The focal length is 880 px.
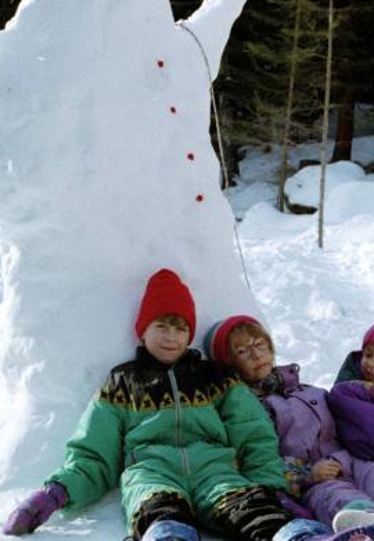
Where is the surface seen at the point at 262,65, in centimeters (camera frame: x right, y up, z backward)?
(134, 364, -1534)

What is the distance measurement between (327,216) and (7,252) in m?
8.99

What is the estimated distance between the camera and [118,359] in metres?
3.61

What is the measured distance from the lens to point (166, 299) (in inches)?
137

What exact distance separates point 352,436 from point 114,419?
89 centimetres

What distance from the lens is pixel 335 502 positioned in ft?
9.36

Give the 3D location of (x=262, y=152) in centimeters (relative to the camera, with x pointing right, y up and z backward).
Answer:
(160, 249, -1841)

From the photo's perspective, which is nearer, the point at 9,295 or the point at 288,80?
the point at 9,295

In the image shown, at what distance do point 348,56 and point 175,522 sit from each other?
1348cm

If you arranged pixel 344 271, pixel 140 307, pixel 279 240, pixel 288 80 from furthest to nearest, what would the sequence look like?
1. pixel 288 80
2. pixel 279 240
3. pixel 344 271
4. pixel 140 307

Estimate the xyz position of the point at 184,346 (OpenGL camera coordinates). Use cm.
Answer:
(-1, -29, -334)

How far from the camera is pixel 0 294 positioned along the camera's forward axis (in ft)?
29.9

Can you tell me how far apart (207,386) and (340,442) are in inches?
22.7

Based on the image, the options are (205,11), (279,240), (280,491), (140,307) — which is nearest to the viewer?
(280,491)

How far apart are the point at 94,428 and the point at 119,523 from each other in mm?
336

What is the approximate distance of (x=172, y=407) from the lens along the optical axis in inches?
125

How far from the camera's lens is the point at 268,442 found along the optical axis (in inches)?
124

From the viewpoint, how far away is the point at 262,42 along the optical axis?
15192 mm

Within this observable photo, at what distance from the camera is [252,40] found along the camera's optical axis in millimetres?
15215

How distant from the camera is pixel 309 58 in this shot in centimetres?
1443

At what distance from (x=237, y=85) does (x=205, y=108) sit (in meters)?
11.2

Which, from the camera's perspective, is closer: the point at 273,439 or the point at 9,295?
the point at 273,439

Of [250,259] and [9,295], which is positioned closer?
[9,295]
